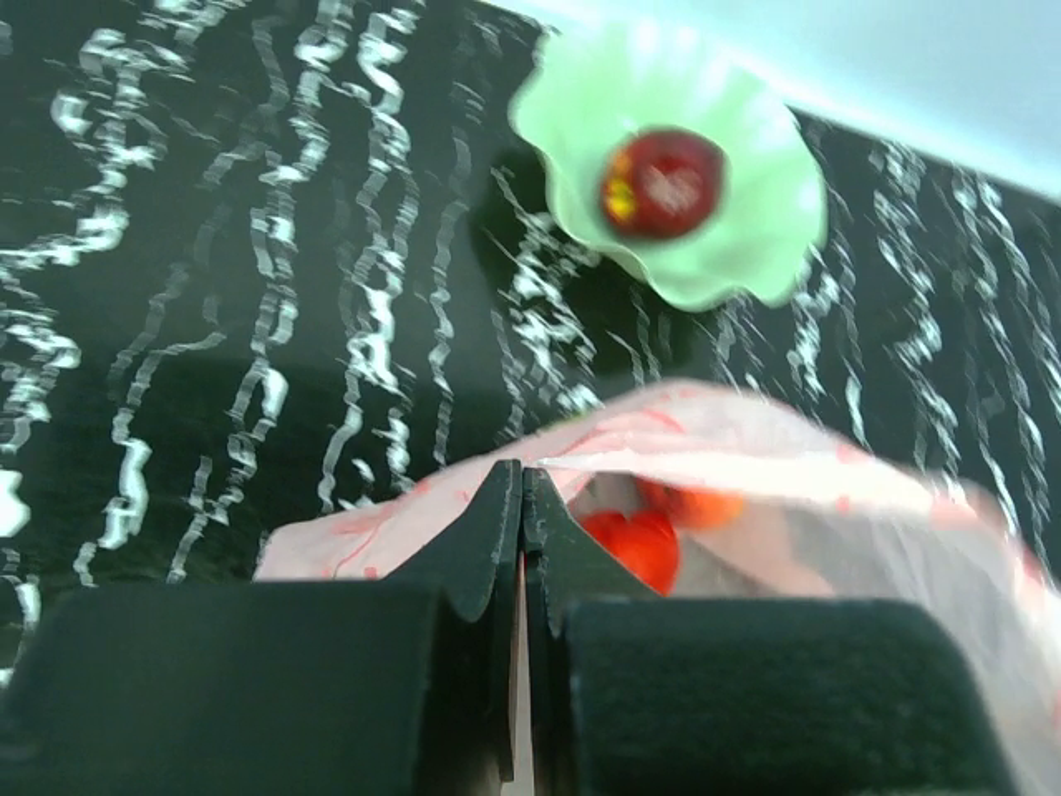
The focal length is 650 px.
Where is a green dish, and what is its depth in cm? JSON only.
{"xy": [609, 82], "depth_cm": 45.5}
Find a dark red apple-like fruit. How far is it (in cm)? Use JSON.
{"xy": [660, 189], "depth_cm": 41.0}
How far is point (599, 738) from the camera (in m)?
0.03
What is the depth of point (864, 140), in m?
0.61
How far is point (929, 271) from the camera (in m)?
0.57
